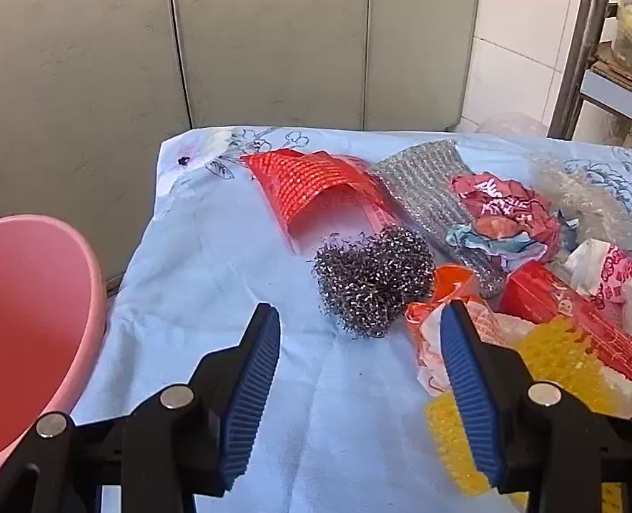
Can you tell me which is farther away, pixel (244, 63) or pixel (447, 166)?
pixel (244, 63)
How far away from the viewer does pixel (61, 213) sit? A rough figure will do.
66 cm
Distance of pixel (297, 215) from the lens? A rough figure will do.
28 cm
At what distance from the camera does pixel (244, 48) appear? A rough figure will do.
69 cm
